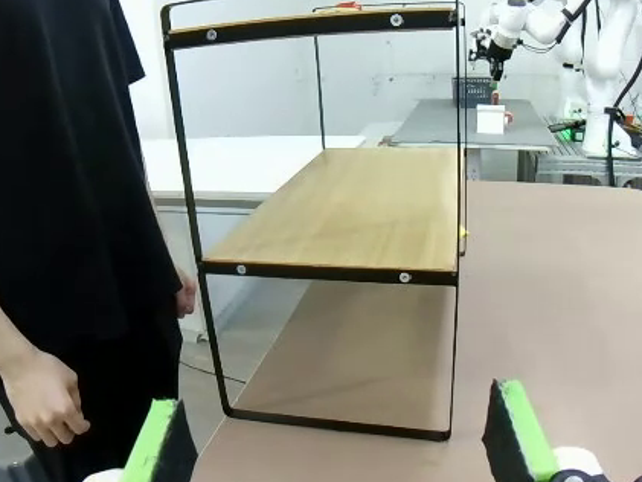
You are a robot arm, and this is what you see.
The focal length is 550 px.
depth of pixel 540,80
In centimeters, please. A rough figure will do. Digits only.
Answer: 309
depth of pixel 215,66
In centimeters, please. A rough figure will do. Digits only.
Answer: 230
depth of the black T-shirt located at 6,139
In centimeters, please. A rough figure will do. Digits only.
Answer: 53
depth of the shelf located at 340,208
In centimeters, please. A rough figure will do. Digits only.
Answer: 53
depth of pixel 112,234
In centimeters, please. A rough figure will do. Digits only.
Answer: 68
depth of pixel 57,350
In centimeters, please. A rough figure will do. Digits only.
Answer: 61
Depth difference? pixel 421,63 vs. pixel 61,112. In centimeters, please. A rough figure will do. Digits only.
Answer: 278
